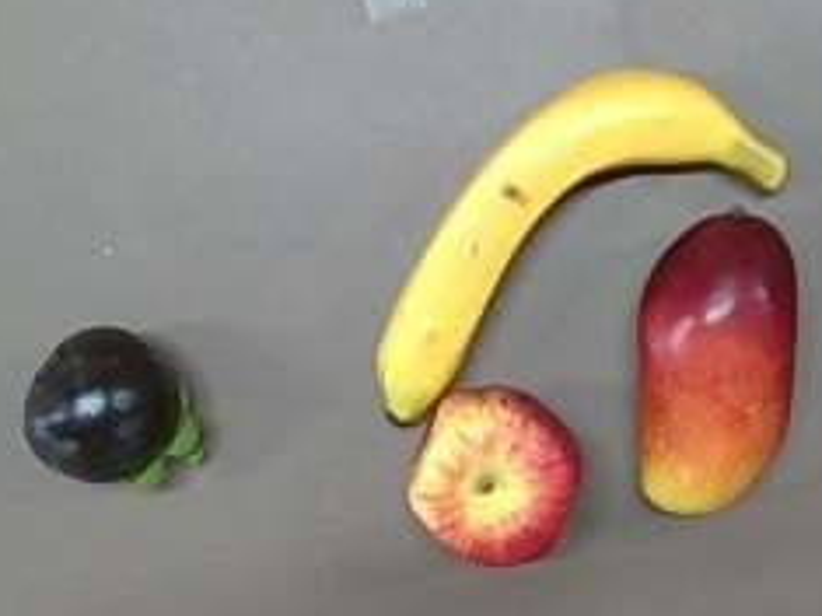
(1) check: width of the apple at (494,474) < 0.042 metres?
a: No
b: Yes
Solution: a
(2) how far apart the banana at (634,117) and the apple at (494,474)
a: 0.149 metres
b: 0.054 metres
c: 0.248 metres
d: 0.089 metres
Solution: a
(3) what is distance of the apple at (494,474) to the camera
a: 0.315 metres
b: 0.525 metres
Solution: b
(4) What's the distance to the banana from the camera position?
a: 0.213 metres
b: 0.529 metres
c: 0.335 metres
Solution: b
